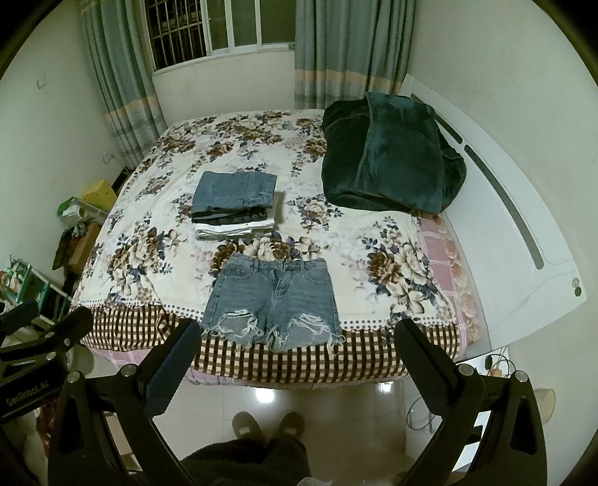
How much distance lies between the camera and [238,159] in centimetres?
121.4

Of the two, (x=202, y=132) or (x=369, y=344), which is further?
(x=202, y=132)

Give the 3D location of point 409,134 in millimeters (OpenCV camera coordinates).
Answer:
(520, -549, 874)

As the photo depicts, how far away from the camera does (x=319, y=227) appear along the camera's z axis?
37.50 inches

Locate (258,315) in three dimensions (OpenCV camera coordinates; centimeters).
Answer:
(-12.5, 20.4, 72.5)

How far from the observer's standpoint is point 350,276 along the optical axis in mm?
828

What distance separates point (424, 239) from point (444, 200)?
257 mm

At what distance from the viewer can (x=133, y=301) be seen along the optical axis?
74.0cm

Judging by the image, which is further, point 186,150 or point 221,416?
point 186,150

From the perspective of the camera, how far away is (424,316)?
73.5 cm

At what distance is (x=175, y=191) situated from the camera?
1.080 metres

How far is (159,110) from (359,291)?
2.306 meters

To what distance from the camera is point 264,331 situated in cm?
69.6

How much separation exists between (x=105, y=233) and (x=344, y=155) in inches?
53.07

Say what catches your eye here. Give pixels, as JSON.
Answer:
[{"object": "white headboard", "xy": [523, 238]}]

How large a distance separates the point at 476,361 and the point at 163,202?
64.30 inches

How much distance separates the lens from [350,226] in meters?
0.959

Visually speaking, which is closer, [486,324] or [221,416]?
[486,324]
